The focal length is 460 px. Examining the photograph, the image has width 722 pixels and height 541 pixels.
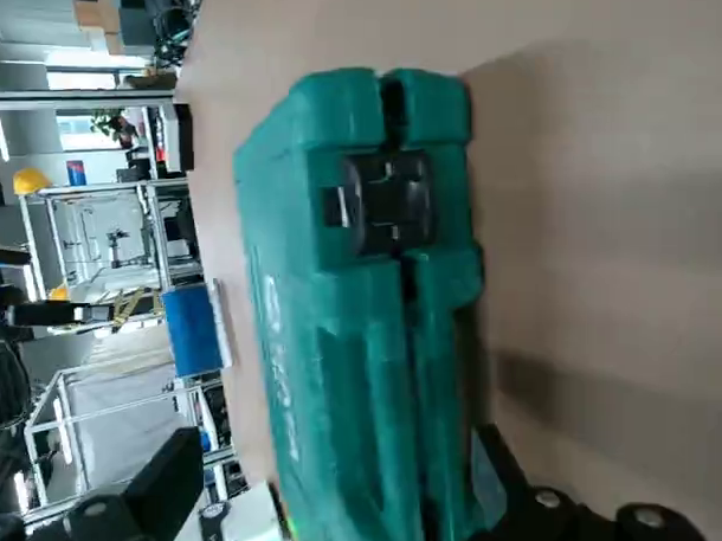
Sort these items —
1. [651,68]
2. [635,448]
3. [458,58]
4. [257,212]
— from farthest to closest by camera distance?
1. [257,212]
2. [458,58]
3. [635,448]
4. [651,68]

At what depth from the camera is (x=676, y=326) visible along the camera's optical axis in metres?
0.155

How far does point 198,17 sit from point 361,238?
86.1 cm

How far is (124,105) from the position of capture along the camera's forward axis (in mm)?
1313

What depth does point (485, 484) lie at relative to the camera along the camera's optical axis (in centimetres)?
12.0

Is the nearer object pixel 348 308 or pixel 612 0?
pixel 612 0

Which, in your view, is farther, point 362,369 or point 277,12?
point 277,12

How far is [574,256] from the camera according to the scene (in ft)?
0.618

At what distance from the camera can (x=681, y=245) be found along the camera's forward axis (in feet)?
0.489

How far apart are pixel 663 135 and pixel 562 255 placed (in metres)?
0.061

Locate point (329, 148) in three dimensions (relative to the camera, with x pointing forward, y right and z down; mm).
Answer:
(205, -14, -55)

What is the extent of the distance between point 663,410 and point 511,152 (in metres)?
0.122

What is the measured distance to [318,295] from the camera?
0.709 ft

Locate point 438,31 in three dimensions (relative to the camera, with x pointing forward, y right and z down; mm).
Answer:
(242, 41, -128)

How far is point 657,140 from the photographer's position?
150 mm

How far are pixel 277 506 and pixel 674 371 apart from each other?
38.30 inches

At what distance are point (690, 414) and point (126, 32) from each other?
1.394m

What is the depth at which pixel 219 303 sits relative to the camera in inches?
46.60

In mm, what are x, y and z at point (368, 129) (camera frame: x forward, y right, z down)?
(204, 3, -63)

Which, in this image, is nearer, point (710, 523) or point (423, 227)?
point (710, 523)

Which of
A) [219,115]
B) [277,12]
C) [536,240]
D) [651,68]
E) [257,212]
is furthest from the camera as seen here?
[219,115]

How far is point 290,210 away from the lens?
0.237 m

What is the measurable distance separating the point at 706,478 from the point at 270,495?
95.9 cm
